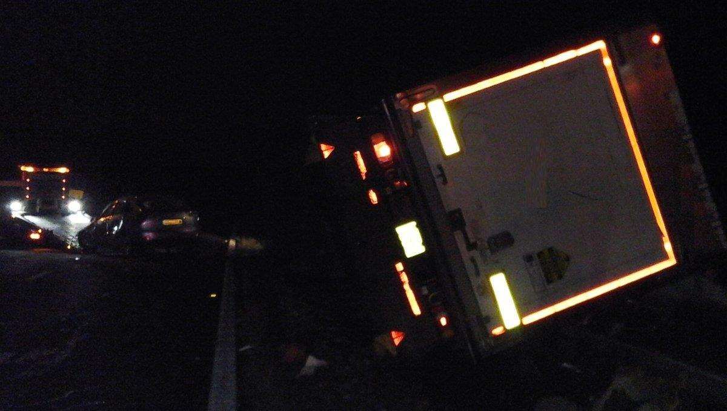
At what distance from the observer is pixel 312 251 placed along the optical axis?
37.3 feet

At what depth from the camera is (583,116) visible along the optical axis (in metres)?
5.32

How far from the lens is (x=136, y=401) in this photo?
5914mm

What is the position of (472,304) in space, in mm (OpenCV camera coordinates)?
(868, 789, 5160)

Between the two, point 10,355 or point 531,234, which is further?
point 10,355

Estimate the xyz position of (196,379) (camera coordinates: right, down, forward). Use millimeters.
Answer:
(-1685, 1755, 6523)

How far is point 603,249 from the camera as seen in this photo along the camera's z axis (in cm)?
530

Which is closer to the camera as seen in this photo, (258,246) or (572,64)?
(572,64)

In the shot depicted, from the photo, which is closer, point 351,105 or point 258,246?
point 351,105

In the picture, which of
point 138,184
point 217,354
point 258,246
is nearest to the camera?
point 217,354

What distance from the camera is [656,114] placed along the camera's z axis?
17.5 feet

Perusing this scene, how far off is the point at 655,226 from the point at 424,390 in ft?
8.29

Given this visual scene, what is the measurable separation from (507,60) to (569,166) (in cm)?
101

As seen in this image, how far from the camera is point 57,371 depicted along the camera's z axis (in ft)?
22.0

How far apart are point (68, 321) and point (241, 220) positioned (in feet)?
55.6

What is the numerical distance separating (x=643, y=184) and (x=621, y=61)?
104 cm

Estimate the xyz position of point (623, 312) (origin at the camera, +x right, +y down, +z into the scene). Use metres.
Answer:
(2.88, 1.18, 7.14)

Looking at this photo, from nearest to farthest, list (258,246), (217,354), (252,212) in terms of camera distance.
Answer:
(217,354) < (258,246) < (252,212)

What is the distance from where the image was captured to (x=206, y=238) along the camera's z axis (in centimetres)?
1864

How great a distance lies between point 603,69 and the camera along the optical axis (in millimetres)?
5355

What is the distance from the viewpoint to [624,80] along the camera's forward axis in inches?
210

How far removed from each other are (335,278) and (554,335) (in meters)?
4.41

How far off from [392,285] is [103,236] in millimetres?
12120
